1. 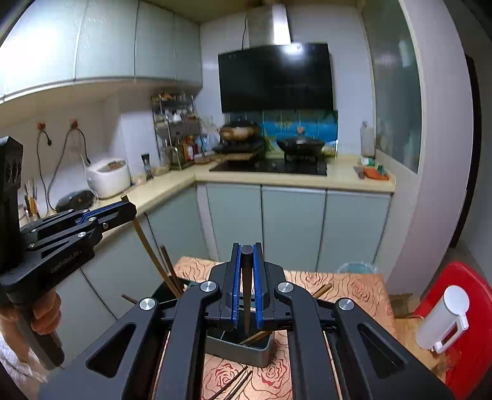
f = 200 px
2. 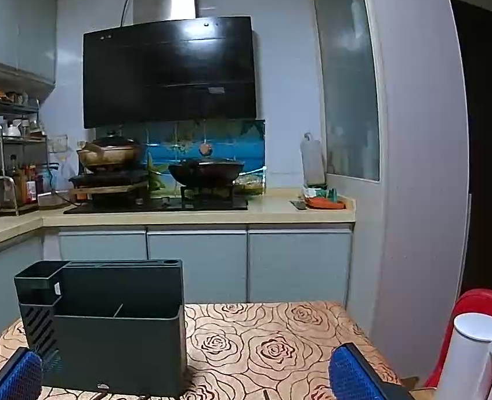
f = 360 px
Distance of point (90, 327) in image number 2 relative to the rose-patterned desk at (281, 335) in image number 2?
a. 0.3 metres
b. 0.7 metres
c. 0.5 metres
a.
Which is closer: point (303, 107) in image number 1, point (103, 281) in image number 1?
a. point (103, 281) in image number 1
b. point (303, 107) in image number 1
a.
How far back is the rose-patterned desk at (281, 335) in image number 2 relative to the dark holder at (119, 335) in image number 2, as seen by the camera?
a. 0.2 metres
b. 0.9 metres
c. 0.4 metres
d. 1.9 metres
a.
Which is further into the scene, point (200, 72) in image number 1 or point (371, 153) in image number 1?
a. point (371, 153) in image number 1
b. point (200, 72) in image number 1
b.
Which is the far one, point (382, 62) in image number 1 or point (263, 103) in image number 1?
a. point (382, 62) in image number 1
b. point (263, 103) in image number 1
b.
